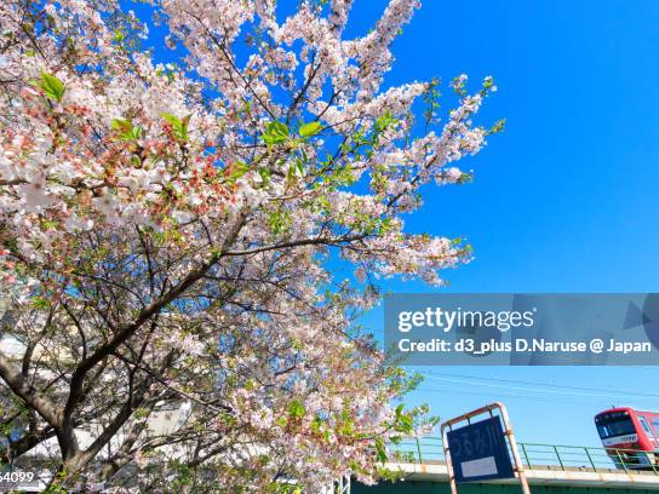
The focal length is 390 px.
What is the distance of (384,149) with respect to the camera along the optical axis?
17.8 feet

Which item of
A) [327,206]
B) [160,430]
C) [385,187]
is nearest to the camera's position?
[327,206]

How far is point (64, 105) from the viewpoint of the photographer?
2.05 m

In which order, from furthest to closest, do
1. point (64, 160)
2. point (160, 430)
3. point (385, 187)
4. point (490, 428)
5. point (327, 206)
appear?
point (160, 430) → point (490, 428) → point (385, 187) → point (327, 206) → point (64, 160)

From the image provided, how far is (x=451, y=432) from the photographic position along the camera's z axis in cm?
725

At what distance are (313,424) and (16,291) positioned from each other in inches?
164

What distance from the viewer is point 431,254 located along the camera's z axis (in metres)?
5.17

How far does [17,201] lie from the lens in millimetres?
1942

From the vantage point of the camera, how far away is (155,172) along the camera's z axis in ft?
6.52

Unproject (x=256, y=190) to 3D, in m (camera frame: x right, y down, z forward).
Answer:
(-0.48, -0.37, 2.54)

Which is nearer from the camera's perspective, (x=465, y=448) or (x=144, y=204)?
(x=144, y=204)

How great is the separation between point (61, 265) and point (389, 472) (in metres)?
4.62

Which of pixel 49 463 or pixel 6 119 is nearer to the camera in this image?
pixel 6 119

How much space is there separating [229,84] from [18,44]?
102 inches

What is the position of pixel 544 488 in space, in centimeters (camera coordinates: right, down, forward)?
(898, 1011, 1662)

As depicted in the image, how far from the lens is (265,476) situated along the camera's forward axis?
6377mm

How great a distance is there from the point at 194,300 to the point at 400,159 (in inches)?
155

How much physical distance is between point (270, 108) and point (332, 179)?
2702mm

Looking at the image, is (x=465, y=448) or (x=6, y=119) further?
(x=465, y=448)

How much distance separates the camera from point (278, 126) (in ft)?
8.54

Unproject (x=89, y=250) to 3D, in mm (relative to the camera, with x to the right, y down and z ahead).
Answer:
(-2964, 37, 4717)

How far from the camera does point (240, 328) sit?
5.94 m

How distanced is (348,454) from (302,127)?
2.79 meters
